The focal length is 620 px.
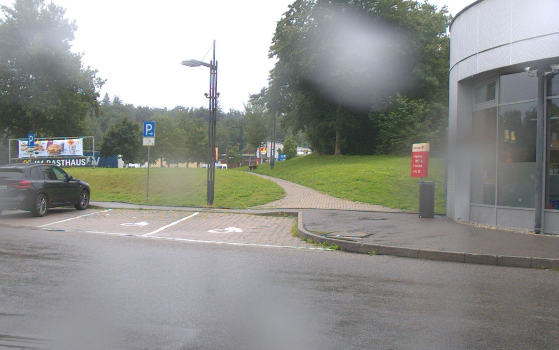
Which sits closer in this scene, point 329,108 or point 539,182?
point 539,182

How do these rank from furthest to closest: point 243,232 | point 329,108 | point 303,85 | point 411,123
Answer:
point 329,108, point 303,85, point 411,123, point 243,232

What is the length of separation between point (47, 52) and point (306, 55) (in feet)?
68.1

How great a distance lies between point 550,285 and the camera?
851 cm

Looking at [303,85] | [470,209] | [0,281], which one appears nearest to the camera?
[0,281]

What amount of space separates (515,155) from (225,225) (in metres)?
10.7

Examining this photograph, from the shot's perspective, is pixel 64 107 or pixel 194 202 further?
pixel 64 107

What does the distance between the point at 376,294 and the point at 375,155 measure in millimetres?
36269

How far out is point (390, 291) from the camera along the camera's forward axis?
312 inches

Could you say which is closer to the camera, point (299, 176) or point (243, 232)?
point (243, 232)

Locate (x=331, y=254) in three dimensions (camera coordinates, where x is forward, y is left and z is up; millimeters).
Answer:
(11136, -925, -1339)

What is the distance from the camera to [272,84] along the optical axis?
4372 cm

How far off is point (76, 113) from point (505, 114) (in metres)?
40.8

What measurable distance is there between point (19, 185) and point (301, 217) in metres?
8.97

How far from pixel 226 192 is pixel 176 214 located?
567 centimetres

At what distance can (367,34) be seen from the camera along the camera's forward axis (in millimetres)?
41524

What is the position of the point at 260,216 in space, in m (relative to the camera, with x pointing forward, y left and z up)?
(19.06, 0.57, -1.21)

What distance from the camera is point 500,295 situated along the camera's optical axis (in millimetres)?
7781

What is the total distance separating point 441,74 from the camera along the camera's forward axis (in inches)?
1723

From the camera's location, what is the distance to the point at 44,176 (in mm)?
19653

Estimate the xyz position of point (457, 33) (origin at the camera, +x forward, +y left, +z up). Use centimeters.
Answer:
(1733, -493, 374)

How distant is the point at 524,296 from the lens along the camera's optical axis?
7729mm

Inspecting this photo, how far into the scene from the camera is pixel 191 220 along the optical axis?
1832 cm
